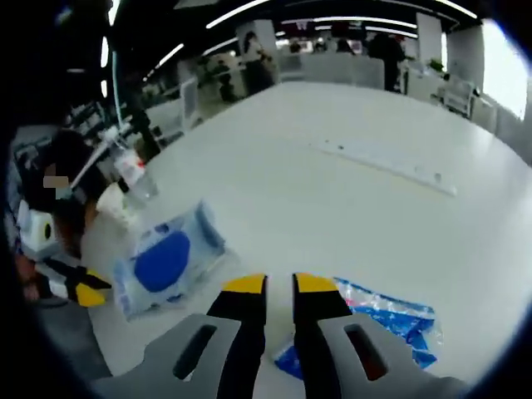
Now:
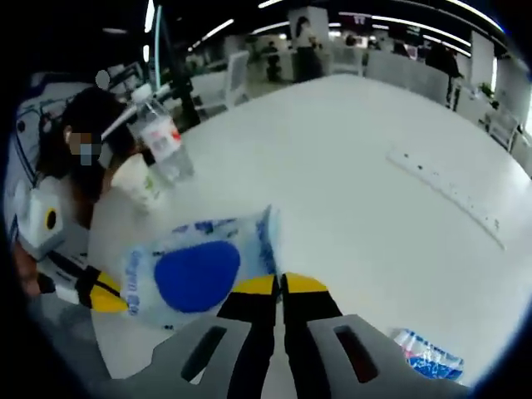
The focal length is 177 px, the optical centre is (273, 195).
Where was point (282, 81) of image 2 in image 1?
[234, 98]
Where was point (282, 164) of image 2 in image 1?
[222, 171]
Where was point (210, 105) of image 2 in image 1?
[168, 134]
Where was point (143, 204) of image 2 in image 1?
[123, 222]
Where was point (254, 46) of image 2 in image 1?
[206, 68]
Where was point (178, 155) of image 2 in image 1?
[144, 179]
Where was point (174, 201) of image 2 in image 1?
[146, 216]
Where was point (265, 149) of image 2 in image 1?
[210, 163]
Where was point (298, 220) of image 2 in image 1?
[233, 208]
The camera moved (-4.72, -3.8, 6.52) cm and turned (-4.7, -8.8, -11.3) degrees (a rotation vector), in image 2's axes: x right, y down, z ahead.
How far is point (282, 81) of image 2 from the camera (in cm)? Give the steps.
In image 1: (234, 98)
Lens distortion: too large to triangulate
Estimated depth ≈ 333.6 cm
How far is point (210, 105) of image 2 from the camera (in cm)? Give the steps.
In image 1: (168, 134)
Lens distortion: too large to triangulate
Estimated depth ≈ 118.2 cm
